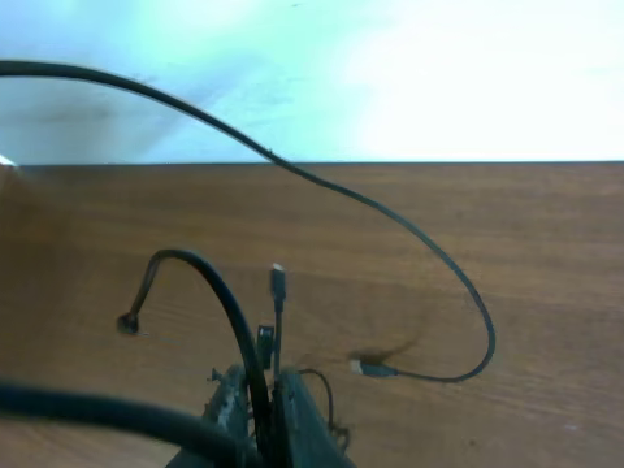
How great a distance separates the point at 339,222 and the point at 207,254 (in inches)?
7.14

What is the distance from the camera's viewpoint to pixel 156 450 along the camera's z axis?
1.513ft

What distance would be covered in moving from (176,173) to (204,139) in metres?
0.100

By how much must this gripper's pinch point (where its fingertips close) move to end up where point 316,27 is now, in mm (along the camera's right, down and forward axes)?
(13, -207, 260)

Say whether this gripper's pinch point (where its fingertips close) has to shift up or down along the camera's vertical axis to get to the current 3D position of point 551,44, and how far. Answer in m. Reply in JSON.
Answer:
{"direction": "up", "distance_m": 0.176}

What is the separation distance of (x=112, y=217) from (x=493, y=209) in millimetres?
535

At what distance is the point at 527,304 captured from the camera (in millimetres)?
406

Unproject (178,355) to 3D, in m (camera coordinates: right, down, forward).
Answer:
(-0.163, 0.148, 0.501)

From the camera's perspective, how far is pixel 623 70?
0.340 metres

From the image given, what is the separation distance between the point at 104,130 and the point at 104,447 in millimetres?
428

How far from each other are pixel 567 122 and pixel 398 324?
24.2 centimetres

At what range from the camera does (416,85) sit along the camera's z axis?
0.394 meters

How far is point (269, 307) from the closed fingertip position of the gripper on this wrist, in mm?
399

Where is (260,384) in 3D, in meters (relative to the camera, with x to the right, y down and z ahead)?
(-0.010, 0.030, 0.084)

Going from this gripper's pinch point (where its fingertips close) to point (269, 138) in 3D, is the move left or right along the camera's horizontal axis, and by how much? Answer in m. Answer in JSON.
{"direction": "left", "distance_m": 0.044}

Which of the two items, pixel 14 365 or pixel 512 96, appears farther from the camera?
pixel 14 365

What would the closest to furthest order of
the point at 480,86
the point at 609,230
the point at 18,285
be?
the point at 480,86, the point at 609,230, the point at 18,285

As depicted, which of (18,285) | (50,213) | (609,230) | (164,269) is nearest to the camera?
(609,230)

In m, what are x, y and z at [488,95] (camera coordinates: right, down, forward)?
(0.155, -0.123, 0.390)

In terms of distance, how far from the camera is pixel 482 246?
1.446ft

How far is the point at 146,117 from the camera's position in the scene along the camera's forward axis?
1.770 feet

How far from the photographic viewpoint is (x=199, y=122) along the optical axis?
52.8 cm

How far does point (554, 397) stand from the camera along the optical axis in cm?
37.1

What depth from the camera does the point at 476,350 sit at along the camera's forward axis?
403 mm

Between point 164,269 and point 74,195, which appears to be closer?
point 164,269

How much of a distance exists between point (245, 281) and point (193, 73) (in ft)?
0.807

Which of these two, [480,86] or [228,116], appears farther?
[228,116]
